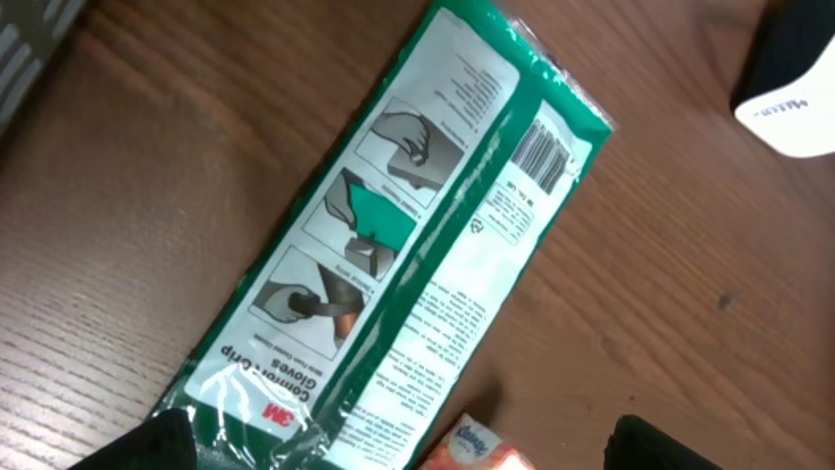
A scanner reads this picture one horizontal line at a time, beginning with the bottom line. Which of the barcode at (543, 156) or the green pack at (313, 383) does it reach first?
the green pack
After mirroring the image top-to-bottom, is the barcode at (543, 156) on the left or right side?
right
From the camera's viewpoint, on which side of the barcode at (543, 156) is the green pack at (313, 383) not located: right or left?
right
With a dark bar growing down from the image's top, would the barcode at (543, 156) stay uncovered longer than the green pack at (313, 383)?
no
To come at the green pack at (313, 383) from its side facing away from the gripper, should you approach it from its left or right, in the camera's view?
left
